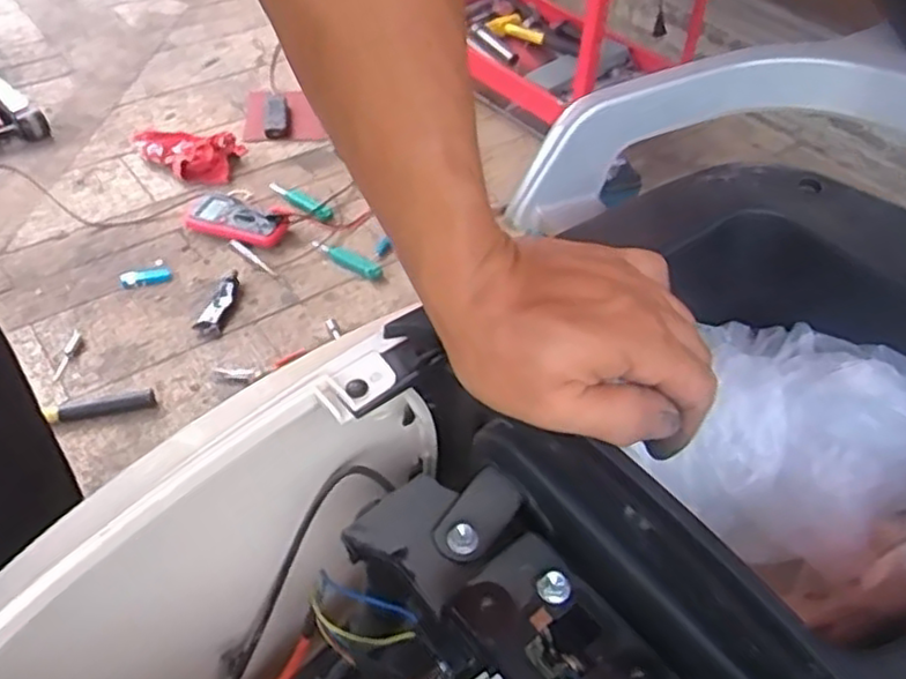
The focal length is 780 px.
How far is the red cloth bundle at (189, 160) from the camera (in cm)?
157.7
